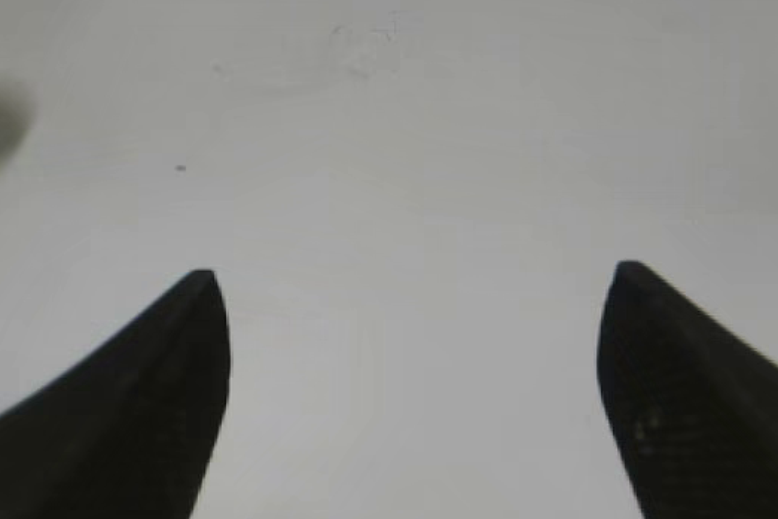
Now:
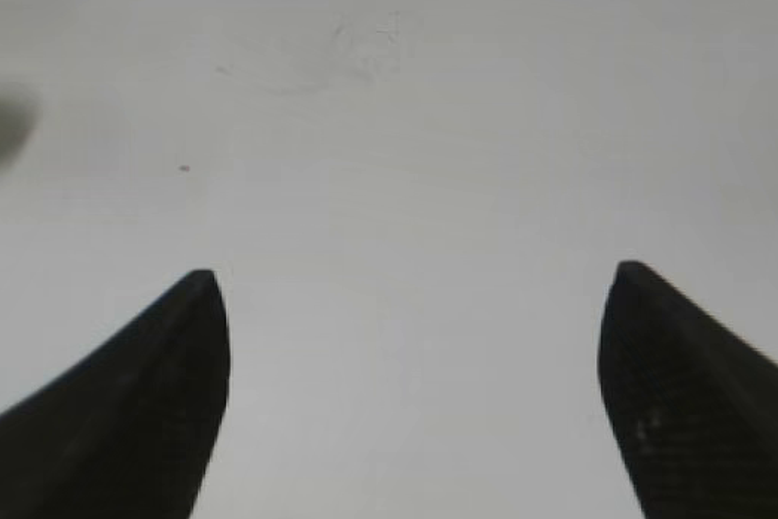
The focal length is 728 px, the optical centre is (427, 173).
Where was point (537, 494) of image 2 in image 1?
[534, 496]
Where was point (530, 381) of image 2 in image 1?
[527, 382]
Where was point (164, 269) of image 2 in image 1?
[160, 270]
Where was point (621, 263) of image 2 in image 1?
[620, 264]
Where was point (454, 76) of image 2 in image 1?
[452, 76]
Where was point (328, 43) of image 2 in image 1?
[325, 43]
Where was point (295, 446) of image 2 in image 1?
[291, 448]
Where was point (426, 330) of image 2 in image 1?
[423, 331]
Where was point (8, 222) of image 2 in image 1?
[3, 222]
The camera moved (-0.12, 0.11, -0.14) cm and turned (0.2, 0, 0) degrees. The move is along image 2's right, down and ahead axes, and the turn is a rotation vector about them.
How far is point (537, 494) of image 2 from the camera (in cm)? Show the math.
Match in image 1: (534, 496)
Lens distortion: small
With the camera's turn undone = (534, 496) rotated by (-0.2, 0, 0) degrees = (534, 499)
Disparity in y = 499 - 494 = 5 px, too small to triangulate
Depth ≈ 30.4 cm
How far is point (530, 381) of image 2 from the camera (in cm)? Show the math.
Match in image 1: (527, 382)
Lens distortion: small
With the camera's turn undone = (527, 382) rotated by (-0.2, 0, 0) degrees = (527, 385)
Disparity in y = 385 - 381 = 4 px, too small to triangulate
Depth ≈ 33.4 cm
